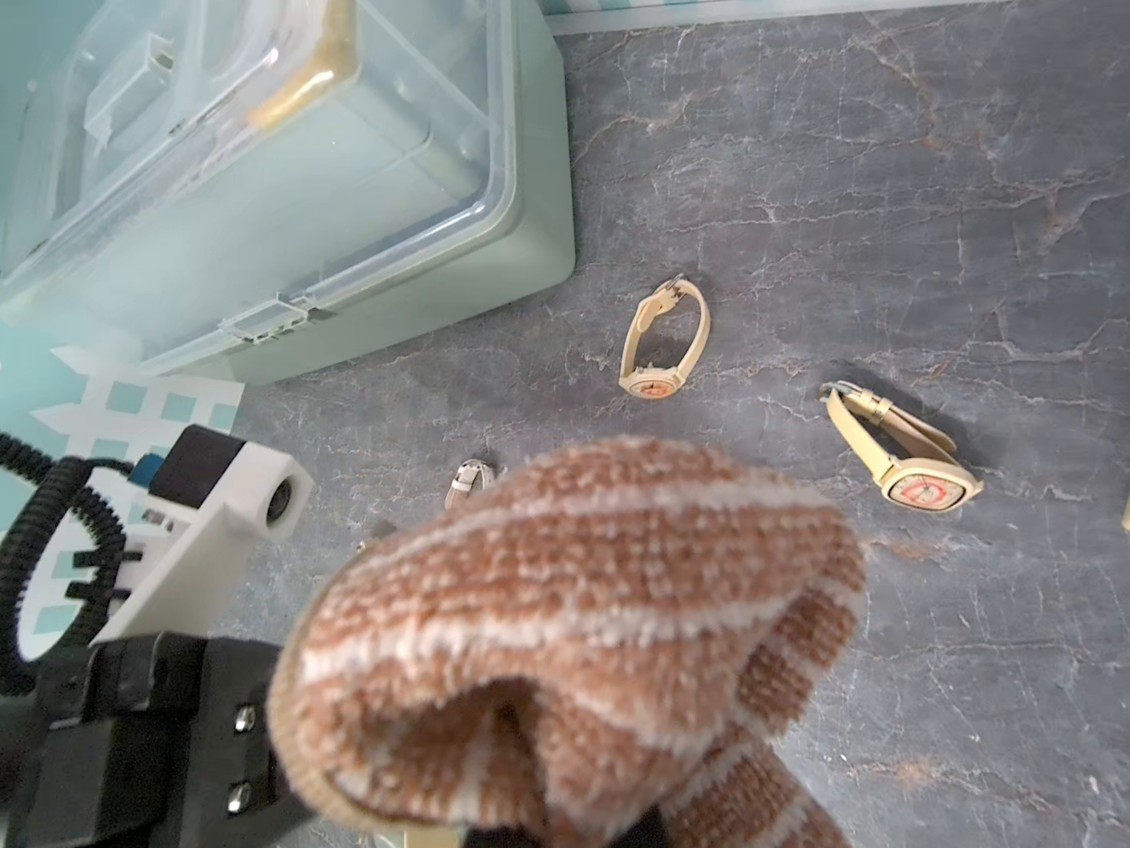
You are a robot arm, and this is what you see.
<question>i need the depth for the watch at (923, 482)</question>
<answer>0.246 metres</answer>
<question>Width of the watch at (923, 482) please.</question>
<answer>0.036 metres</answer>
